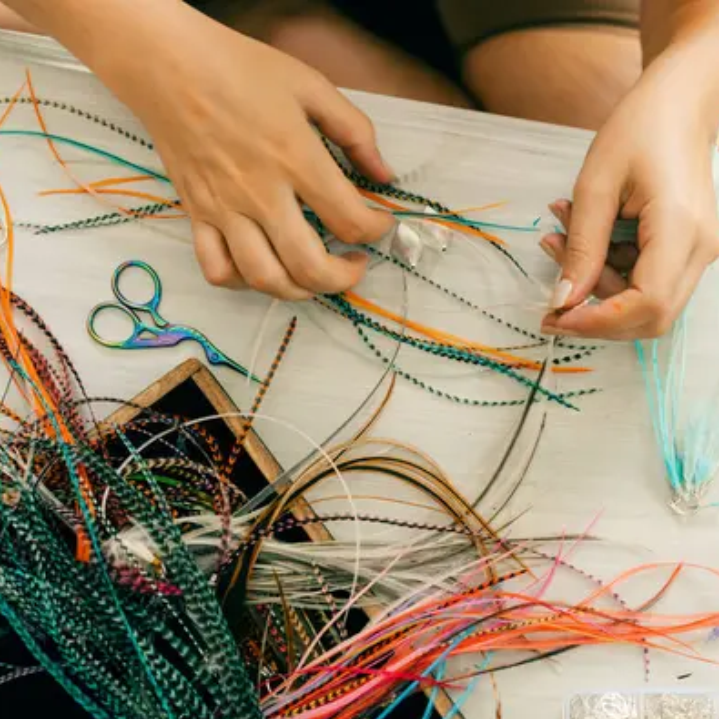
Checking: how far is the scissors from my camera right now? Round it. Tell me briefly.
The distance from the camera to the scissors is 50 centimetres.
